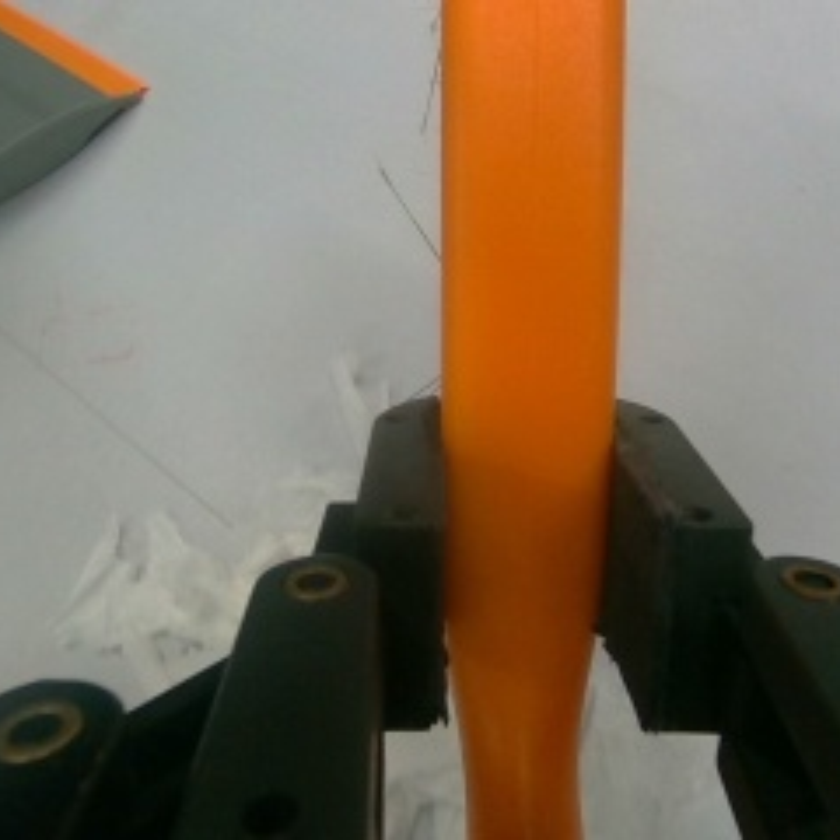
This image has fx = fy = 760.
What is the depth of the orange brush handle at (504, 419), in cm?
9.3
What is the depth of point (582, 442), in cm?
9.1
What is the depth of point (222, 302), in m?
0.287
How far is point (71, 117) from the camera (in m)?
0.325
